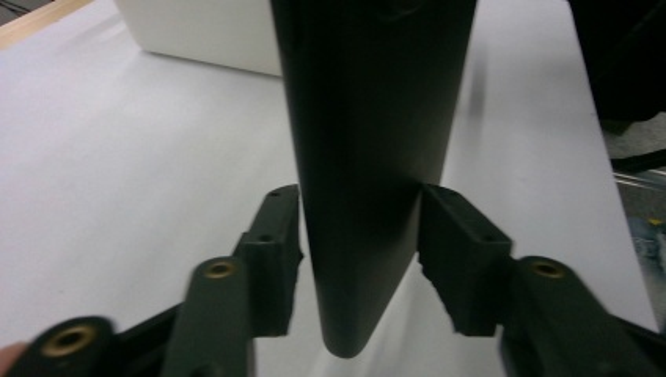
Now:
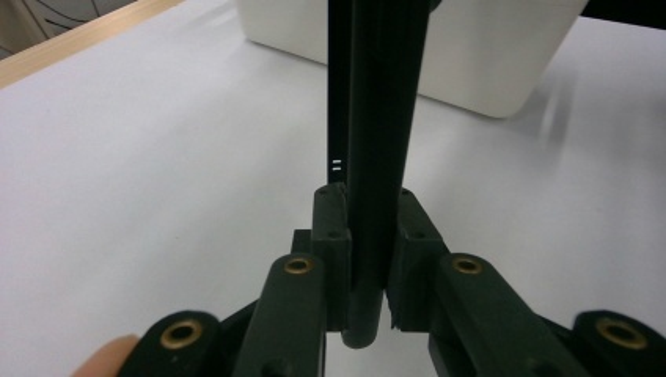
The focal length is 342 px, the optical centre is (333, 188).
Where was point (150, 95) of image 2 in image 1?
[27, 126]
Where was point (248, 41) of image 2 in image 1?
[145, 52]
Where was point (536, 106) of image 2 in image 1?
hidden
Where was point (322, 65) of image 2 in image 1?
[229, 68]
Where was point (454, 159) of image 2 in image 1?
hidden
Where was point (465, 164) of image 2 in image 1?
hidden
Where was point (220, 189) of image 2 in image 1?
[120, 223]
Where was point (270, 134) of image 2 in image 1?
[177, 151]
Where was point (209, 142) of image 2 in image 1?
[104, 170]
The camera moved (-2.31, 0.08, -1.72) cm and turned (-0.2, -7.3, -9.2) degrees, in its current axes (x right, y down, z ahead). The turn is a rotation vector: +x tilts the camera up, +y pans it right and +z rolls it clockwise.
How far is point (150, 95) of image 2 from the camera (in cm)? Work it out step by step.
Same point in image 1: (27, 126)
Lens distortion: small
Without the rotation = (27, 126) rotated by (0.2, 7.3, 9.2) degrees = (110, 90)
Parallax in x = 110 − 150 = -40 px
Pixels from centre = 110 − 333 = -223 px
Depth = (focal length × move right − pixels from centre × move ahead) ÷ parallax = (342 × (-2.31) − (-223) × (-1.72)) ÷ (-40) = (-790.02 − 383.56) ÷ (-40) = -1173.58 ÷ (-40) = 29.3 cm
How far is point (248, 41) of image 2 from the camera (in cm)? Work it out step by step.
Same point in image 1: (145, 52)
Lens distortion: small
Without the rotation = (145, 52) rotated by (0.2, 7.3, 9.2) degrees = (220, 35)
Parallax in x = 220 − 248 = -28 px
Pixels from centre = 220 − 333 = -113 px
Depth = (focal length × move right − pixels from centre × move ahead) ÷ parallax = (342 × (-2.31) − (-113) × (-1.72)) ÷ (-28) = (-790.02 − 194.36) ÷ (-28) = -984.38 ÷ (-28) = 35.2 cm
